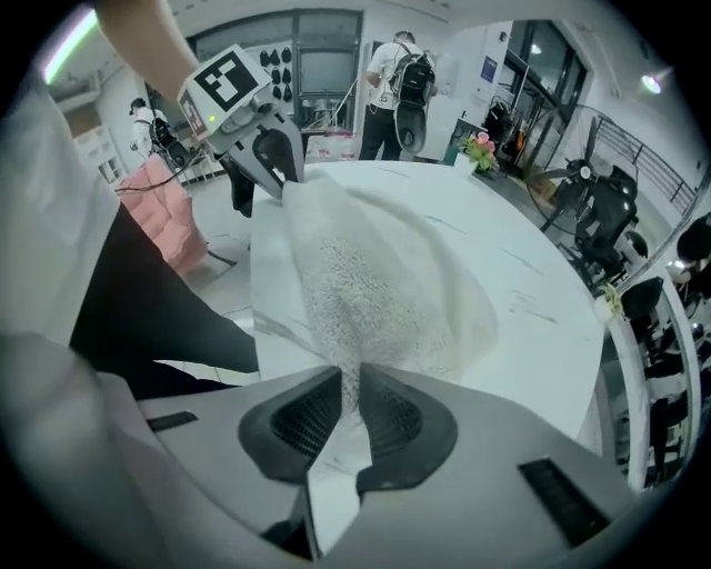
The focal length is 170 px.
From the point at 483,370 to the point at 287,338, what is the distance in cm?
18.6

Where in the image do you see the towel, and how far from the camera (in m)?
[378, 290], 0.140 m

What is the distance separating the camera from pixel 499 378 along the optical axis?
0.122 metres

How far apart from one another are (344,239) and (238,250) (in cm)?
137.5

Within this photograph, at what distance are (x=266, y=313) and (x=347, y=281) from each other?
8.3 cm

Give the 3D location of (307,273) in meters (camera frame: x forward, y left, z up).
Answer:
(0.149, 0.043, 0.007)

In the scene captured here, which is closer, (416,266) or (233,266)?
(416,266)

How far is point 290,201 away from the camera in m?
0.196

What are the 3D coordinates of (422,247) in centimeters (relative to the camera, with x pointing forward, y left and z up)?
(21.5, -9.2, 4.7)

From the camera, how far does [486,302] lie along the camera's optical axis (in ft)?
0.567

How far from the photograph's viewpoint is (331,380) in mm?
94

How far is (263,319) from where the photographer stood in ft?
0.469

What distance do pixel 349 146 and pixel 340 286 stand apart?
8.670 ft

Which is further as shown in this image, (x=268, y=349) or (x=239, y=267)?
(x=239, y=267)

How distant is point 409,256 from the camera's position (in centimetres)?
20.1

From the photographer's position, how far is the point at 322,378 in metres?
0.090

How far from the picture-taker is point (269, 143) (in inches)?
7.37

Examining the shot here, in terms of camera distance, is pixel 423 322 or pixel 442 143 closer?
pixel 423 322
